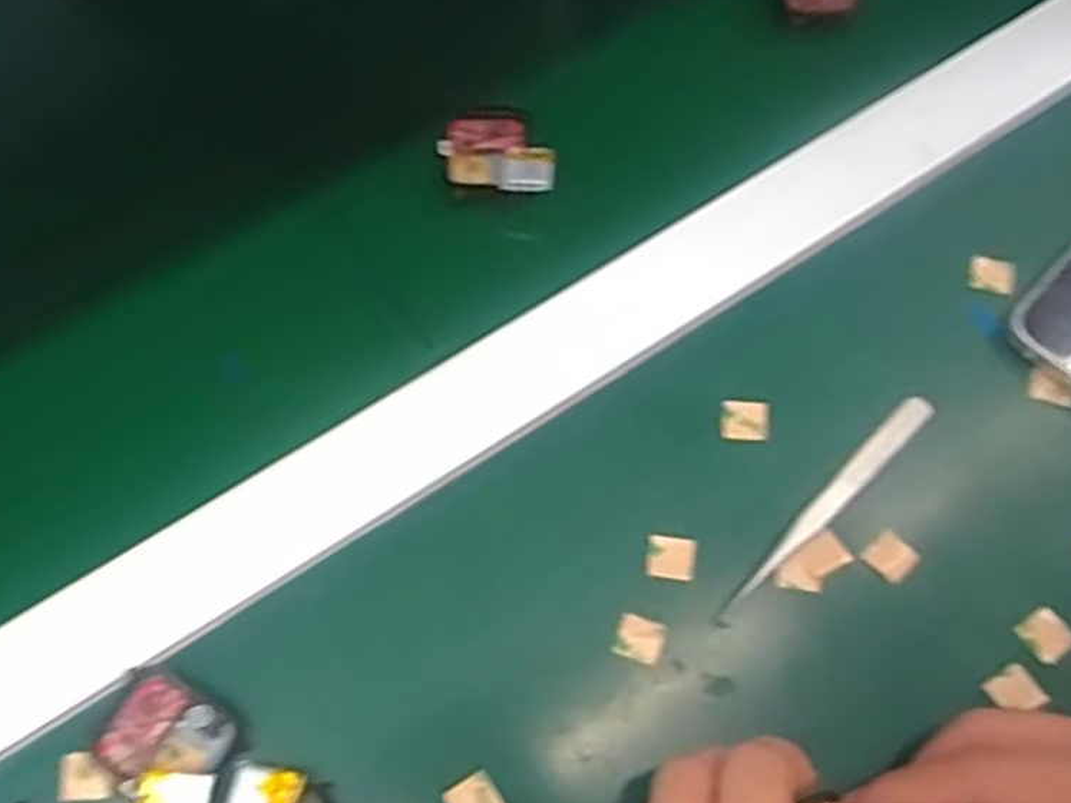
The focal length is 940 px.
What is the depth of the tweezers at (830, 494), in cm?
34.6
